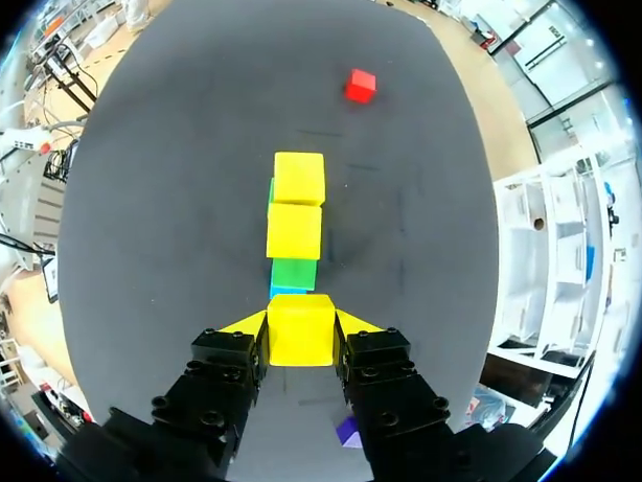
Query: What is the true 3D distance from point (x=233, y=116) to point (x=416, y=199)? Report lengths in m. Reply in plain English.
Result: Measured point to point, point (x=233, y=116) and point (x=416, y=199) are 0.233 metres apart.
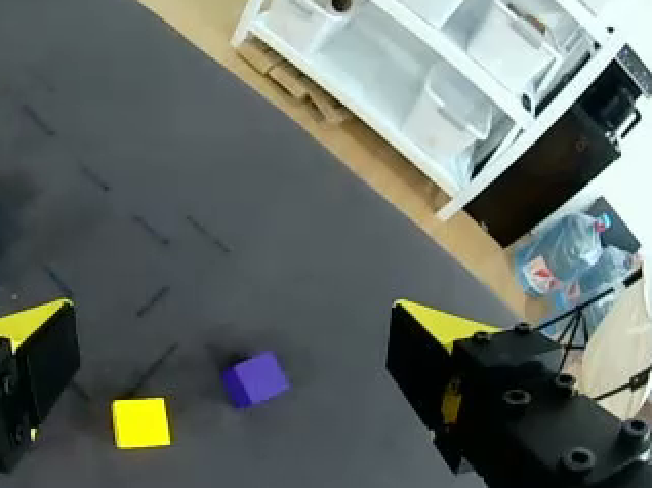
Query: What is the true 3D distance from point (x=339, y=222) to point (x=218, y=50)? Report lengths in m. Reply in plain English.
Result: Measured point to point, point (x=339, y=222) and point (x=218, y=50) are 1.392 metres apart.
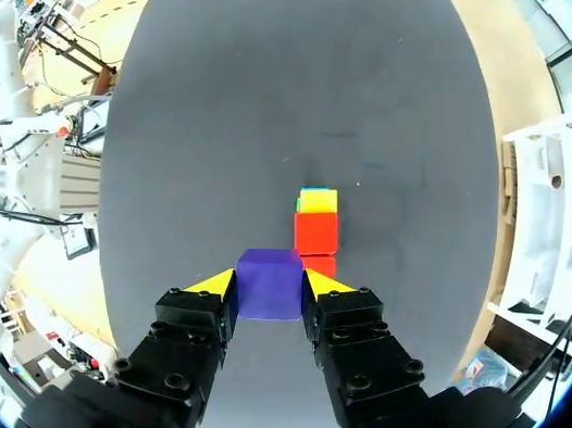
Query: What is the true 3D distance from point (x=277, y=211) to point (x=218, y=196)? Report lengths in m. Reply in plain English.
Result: Measured point to point, point (x=277, y=211) and point (x=218, y=196) are 0.078 metres apart.
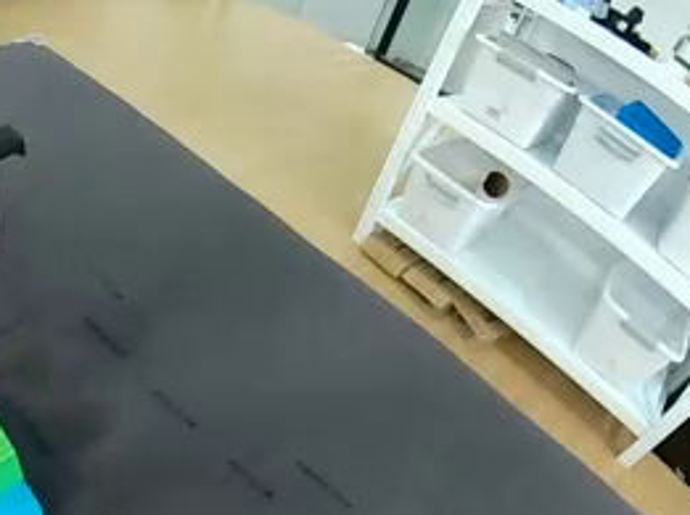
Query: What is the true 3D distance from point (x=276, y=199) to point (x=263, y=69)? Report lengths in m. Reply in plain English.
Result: Measured point to point, point (x=276, y=199) and point (x=263, y=69) are 1.097 metres apart.
